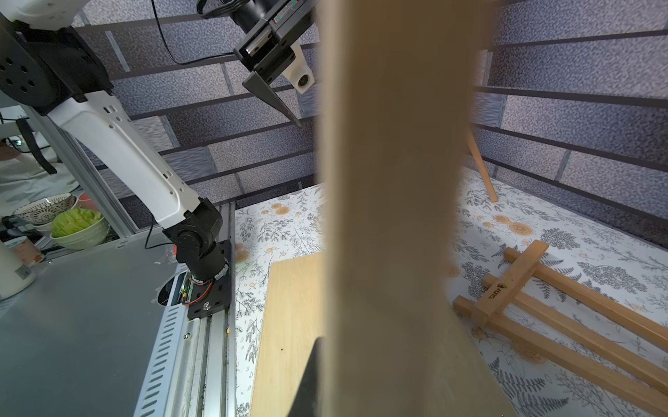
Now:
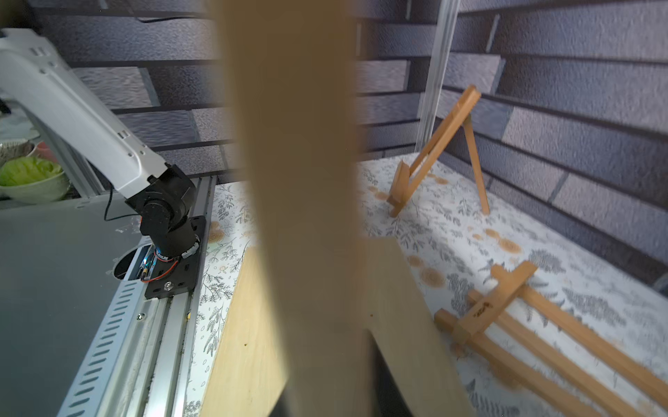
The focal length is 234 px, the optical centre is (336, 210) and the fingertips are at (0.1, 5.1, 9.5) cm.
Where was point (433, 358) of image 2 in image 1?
[456, 342]
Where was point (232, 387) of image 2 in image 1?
[275, 386]
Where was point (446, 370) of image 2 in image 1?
[470, 354]
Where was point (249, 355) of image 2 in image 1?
[287, 358]
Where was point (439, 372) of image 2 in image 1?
[463, 356]
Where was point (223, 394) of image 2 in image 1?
[268, 394]
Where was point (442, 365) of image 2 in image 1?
[465, 349]
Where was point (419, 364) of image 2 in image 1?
[443, 348]
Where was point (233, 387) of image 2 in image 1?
[276, 386]
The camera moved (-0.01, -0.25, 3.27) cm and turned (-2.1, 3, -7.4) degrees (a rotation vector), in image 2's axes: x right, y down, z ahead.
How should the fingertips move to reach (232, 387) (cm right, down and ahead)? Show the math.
Match in image 1: (275, 386)
Lens distortion: small
With the camera's turn undone = (275, 386) rotated by (2.1, -3, 7.4) degrees = (242, 366)
Parallax in y = 366 - 387 = -21 px
Pixels from centre = 366 - 210 = 156 px
Depth = (focal length * move down - pixels from centre * move ahead) / parallax = (234 * (-0.25) - 156 * 3.27) / (-21) = (-58.5 - 510.12) / (-21) = -568.62 / (-21) = 27.1 cm
Right of the camera: about -12.2 cm
Down from the camera: about 19.2 cm
From the fingertips = (right, down, depth) - fingertips = (-12.2, 19.2, 27.1) - (0.1, 5.1, 9.5) = (-12.3, 14.1, 17.6) cm
Would closing now pinch that exact spot? no
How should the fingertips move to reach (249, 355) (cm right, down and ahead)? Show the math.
Match in image 1: (287, 358)
Lens distortion: small, but non-square pixels can throw off triangulation
Depth by eye: about 29.4 cm
Right of the camera: about -11.0 cm
Down from the camera: about 17.0 cm
From the fingertips = (right, down, depth) - fingertips = (-11.0, 17.0, 29.4) - (0.1, 5.1, 9.5) = (-11.1, 11.9, 19.9) cm
Would closing now pinch that exact spot? no
